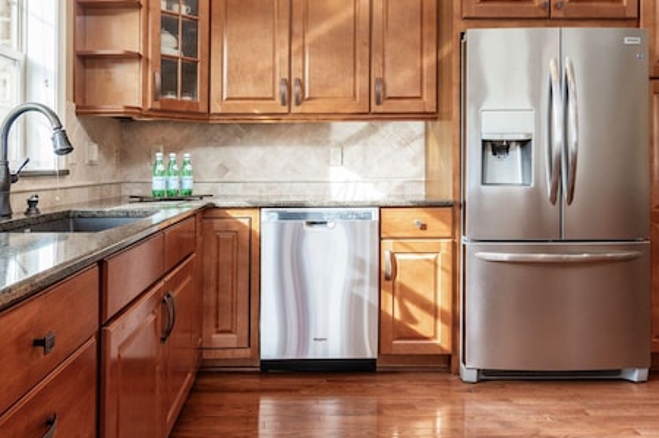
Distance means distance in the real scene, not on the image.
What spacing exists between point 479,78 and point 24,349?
2.42m

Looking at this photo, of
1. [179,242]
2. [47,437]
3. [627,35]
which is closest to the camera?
[47,437]

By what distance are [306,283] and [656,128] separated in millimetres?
1901

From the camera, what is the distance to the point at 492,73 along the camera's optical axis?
281cm

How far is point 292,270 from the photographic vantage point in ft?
9.68

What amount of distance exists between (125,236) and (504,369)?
7.01 feet

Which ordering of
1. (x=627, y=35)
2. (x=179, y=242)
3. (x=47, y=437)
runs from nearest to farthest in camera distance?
(x=47, y=437) < (x=179, y=242) < (x=627, y=35)

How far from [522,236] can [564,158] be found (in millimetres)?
409

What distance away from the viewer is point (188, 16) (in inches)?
121

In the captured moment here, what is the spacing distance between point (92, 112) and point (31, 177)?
27.4 inches

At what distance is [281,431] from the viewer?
230 cm

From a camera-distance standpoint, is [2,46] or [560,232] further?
[560,232]

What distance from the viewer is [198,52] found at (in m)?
3.11

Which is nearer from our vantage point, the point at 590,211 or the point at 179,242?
the point at 179,242

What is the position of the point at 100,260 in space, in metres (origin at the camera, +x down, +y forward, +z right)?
(0.09, 1.24, -0.49)

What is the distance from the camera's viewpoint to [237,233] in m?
2.93

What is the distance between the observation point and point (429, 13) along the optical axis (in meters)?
3.16

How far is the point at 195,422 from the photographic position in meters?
2.36

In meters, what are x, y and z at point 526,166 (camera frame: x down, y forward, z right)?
(-0.25, 2.85, 0.94)

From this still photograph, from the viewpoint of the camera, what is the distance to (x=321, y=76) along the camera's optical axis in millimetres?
3159

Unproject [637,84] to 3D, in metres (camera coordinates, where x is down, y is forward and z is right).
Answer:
(-0.64, 2.83, 1.46)

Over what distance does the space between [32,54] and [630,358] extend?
312cm
